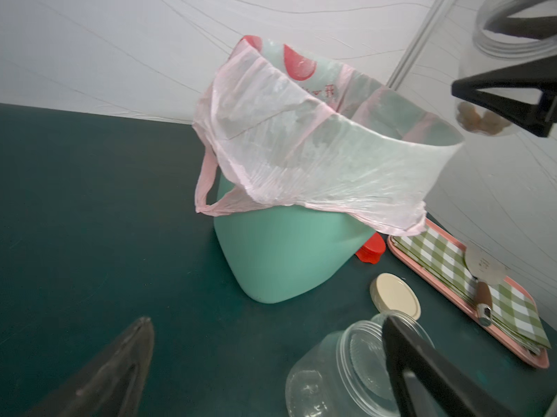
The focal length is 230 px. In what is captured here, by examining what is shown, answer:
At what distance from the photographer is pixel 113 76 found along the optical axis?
1.490 feet

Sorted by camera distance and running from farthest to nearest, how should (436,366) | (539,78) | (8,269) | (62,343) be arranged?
(8,269) > (62,343) > (539,78) > (436,366)

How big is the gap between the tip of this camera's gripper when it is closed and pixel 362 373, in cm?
13.9

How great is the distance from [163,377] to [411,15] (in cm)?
94.7

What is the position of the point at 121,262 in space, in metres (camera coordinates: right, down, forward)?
(-0.205, 0.066, 0.296)

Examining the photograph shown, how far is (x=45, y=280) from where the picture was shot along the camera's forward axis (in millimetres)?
252

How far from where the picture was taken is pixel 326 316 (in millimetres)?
354

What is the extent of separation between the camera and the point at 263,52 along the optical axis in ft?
0.88

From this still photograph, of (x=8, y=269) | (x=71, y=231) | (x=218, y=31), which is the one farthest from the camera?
(x=218, y=31)

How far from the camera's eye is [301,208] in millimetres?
199

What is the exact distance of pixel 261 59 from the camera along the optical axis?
19.1cm

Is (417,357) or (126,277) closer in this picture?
(417,357)

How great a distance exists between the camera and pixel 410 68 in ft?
2.56

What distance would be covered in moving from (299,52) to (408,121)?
162mm

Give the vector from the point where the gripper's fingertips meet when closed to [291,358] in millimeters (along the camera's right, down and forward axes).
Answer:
(20, 126, 200)

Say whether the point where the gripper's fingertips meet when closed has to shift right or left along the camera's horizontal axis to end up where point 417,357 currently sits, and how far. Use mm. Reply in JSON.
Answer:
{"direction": "right", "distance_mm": 49}

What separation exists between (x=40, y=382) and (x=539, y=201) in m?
0.90

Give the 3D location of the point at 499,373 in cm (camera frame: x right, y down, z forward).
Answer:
(35.2, 24.6, 40.1)

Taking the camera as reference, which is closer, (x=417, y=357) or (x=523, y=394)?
(x=417, y=357)

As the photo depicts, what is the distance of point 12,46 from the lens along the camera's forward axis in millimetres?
362

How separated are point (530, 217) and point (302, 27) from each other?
67.9 cm

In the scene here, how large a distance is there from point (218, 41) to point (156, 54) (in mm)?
132

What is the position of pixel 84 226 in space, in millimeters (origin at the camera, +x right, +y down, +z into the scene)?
(-268, 23, 309)

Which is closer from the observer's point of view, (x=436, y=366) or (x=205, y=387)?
(x=436, y=366)

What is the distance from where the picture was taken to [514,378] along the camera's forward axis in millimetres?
403

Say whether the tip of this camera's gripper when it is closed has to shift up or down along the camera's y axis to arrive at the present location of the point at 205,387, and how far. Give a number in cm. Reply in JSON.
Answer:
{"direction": "down", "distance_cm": 12.7}

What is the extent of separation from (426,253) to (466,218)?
9.58 inches
